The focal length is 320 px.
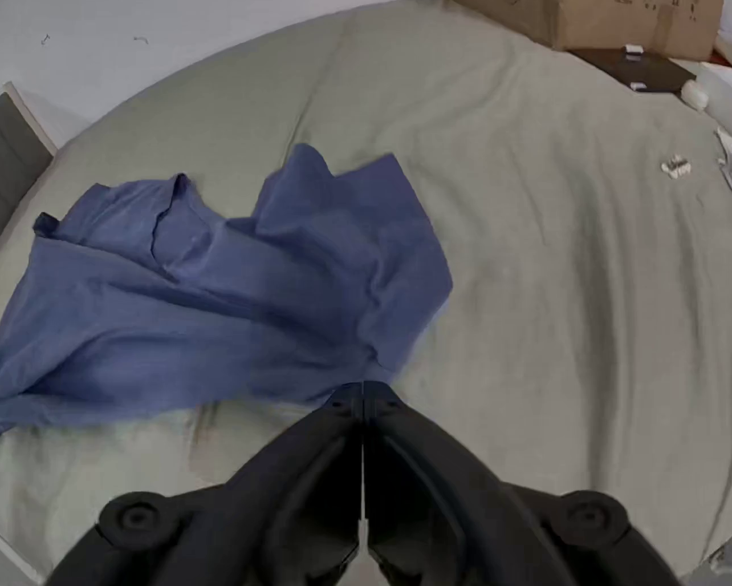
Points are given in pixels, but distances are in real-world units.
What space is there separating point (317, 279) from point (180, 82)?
0.82 metres

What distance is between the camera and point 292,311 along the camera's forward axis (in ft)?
0.62

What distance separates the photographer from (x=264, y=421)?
0.18m

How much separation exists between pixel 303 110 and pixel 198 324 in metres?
0.29

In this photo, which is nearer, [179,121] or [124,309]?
[124,309]

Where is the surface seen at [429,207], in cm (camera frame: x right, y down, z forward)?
(4.8, -6.3, 23.2)

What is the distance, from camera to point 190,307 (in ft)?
0.71

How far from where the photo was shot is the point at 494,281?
192mm

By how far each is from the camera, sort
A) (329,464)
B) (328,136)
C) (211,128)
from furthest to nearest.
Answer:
(211,128) → (328,136) → (329,464)

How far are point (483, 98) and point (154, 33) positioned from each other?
101.2 cm

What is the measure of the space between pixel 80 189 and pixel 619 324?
2.555ft

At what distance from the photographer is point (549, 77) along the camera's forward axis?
1.011 ft

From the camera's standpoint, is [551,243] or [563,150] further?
[563,150]

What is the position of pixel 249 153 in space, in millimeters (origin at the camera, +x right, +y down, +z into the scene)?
(-131, -154, 324)

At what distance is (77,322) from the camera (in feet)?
0.69

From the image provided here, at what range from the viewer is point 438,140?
0.890 ft

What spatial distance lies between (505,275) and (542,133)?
0.17 m

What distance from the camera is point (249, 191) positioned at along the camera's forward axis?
0.29 metres

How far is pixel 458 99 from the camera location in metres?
0.30

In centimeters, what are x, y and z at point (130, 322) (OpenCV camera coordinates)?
(-18.4, 2.8, 21.1)

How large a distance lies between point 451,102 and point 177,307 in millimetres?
331

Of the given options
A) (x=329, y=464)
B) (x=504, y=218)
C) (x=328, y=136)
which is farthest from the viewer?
(x=328, y=136)

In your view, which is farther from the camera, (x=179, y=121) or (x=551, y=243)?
(x=179, y=121)
